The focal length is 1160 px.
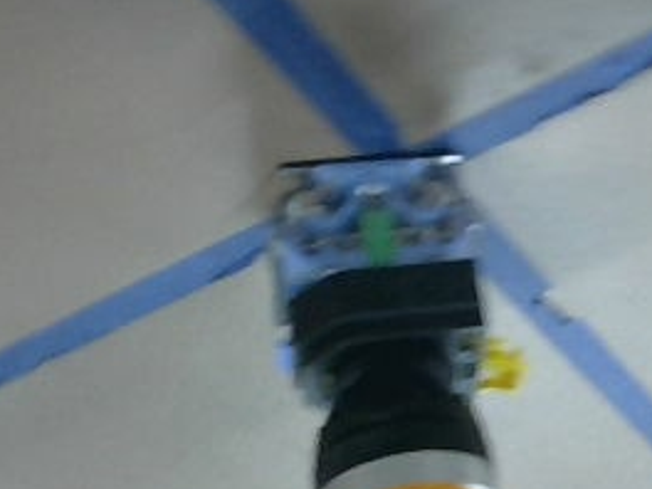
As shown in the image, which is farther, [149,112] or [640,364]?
[640,364]

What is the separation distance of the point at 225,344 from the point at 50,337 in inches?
1.41

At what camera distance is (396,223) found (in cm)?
20.1

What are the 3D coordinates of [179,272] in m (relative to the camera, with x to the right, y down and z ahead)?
(-0.028, 0.006, 0.232)

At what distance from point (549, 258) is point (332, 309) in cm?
6.9

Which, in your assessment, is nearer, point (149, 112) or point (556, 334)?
point (149, 112)

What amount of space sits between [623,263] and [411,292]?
73 millimetres

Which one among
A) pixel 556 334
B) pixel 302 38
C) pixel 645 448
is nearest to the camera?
pixel 302 38

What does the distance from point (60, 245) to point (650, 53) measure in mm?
113

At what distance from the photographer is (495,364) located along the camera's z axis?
0.847 ft

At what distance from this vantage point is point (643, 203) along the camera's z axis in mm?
227

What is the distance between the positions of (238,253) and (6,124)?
0.052 metres

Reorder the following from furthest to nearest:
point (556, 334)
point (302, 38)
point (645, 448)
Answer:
1. point (645, 448)
2. point (556, 334)
3. point (302, 38)

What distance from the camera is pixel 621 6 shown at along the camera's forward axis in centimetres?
18.4

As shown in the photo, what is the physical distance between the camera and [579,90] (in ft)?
0.653

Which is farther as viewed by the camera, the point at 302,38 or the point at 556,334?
the point at 556,334

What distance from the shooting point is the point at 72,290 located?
0.769 feet

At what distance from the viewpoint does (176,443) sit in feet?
0.945

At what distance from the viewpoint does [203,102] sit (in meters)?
0.195

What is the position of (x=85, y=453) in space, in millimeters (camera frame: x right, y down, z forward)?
(-57, 50, 287)

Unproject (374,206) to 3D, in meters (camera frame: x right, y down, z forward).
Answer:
(0.009, -0.007, 0.206)

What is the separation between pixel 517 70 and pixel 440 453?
0.219 ft

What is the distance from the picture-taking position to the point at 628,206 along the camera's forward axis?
8.94 inches
